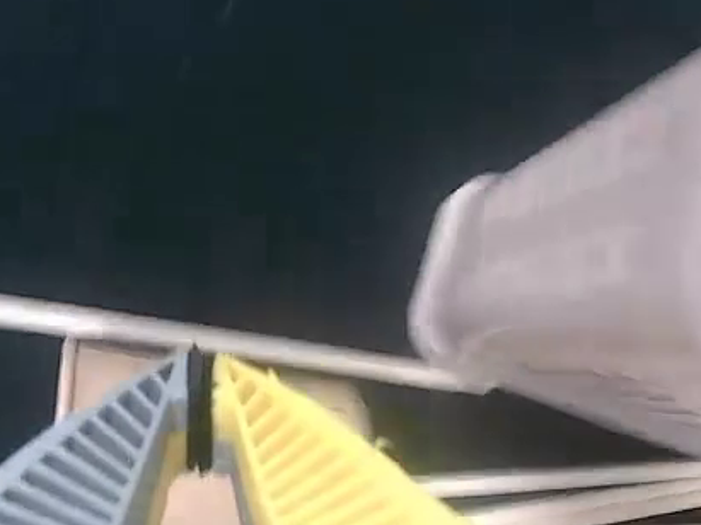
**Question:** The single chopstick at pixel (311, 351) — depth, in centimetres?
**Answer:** 26.3 cm.

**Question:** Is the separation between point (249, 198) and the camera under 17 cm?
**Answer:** No.

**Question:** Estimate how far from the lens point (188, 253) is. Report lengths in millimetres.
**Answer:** 264 mm.

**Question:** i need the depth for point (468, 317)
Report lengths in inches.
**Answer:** 9.8 in.

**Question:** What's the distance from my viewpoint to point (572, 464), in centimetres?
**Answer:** 27.8 cm.

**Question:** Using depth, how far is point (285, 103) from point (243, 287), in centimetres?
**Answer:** 6.8 cm.

